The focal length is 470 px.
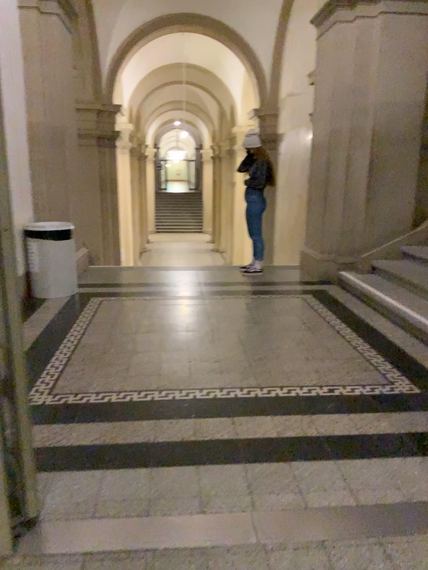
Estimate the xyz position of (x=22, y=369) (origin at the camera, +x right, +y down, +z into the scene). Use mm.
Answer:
(-712, 340, 1758)

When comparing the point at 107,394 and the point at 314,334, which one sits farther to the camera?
the point at 314,334

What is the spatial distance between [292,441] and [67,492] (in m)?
1.02

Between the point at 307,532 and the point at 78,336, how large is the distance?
2.41 m

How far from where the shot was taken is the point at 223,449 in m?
2.15

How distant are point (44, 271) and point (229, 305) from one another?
187cm

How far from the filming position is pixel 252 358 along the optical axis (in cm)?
320

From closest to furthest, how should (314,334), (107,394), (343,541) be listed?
(343,541) → (107,394) → (314,334)

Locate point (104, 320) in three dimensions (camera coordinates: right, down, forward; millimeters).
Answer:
(-915, 354, 3980)

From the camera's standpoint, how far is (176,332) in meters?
3.71

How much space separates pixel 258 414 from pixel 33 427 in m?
1.12

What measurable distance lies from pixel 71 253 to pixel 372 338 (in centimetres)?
301

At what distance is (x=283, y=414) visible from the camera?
8.10 ft

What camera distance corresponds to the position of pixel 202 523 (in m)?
1.70

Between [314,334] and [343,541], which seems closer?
[343,541]

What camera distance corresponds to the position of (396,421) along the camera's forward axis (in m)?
2.39

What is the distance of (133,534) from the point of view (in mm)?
1640

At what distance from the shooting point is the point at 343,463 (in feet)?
6.74

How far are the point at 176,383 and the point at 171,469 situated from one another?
837mm

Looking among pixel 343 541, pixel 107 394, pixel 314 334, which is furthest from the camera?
pixel 314 334

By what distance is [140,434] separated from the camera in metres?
2.27

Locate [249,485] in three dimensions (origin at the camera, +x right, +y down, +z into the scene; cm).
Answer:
(15, 84, 191)
